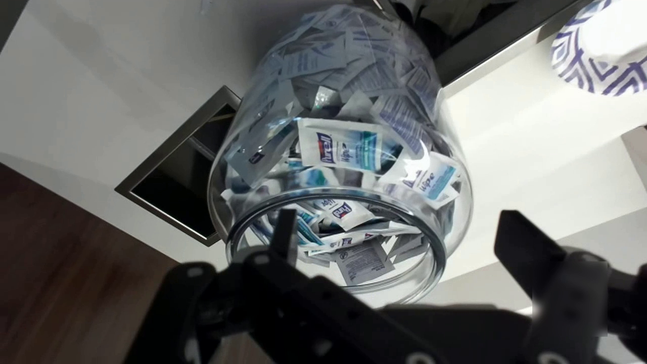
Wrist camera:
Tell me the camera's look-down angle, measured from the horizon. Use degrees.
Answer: 47°
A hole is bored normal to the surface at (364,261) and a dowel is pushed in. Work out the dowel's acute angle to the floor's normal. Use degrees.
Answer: 85°
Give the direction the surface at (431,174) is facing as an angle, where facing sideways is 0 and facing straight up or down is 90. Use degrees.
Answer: 46°
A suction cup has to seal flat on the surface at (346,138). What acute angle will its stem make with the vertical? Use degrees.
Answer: 34°
